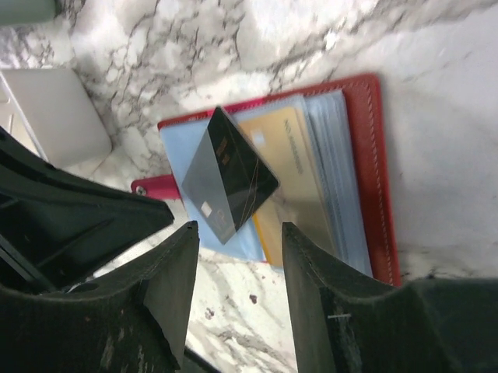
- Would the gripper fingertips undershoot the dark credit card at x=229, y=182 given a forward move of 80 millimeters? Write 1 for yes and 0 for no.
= 0
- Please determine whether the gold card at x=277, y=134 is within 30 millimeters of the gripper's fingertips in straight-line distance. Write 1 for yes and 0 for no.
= 0
